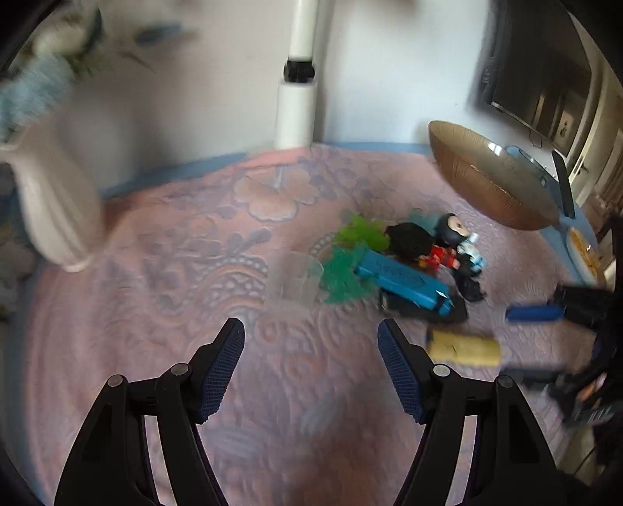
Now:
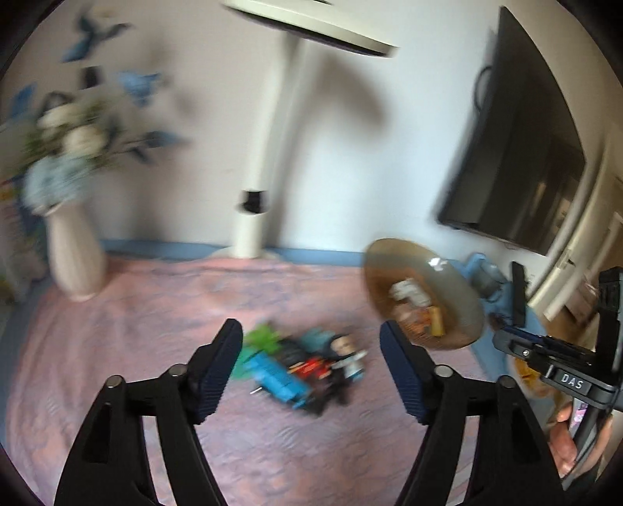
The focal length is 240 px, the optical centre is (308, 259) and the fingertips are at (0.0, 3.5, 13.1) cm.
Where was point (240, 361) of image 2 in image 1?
[350, 270]
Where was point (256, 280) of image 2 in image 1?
[320, 168]
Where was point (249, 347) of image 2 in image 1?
[354, 246]
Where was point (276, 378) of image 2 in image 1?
[405, 279]
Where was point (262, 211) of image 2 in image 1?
[312, 83]
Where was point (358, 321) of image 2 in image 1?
[446, 205]
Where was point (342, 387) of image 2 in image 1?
[469, 278]
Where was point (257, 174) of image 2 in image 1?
[302, 36]
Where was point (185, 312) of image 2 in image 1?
[235, 228]
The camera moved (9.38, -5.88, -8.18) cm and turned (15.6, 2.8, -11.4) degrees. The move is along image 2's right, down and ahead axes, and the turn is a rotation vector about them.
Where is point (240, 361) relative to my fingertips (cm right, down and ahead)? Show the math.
Same point in image 1: (350, 270)
Lens distortion: too large to triangulate
Depth by eye ≈ 25.3 cm
Right of the camera ≈ -7.9 cm
Down from the camera ≈ 11.8 cm
Offset = (right, down, depth) - fingertips = (-7.9, 11.8, 25.3) - (0.0, 3.5, 13.1) = (-7.9, 8.3, 12.2) cm
Between the fingers? no
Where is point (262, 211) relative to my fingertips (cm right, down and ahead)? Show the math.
Same point in image 1: (312, 83)
Lens distortion: too large to triangulate
Depth by eye ≈ 34.7 cm
Right of the camera ≈ -6.8 cm
Down from the camera ≈ -7.2 cm
Offset = (right, down, depth) - fingertips = (-6.8, -7.2, 34.7) - (0.0, 3.5, 13.1) = (-6.8, -10.7, 21.6) cm
Between the fingers? no
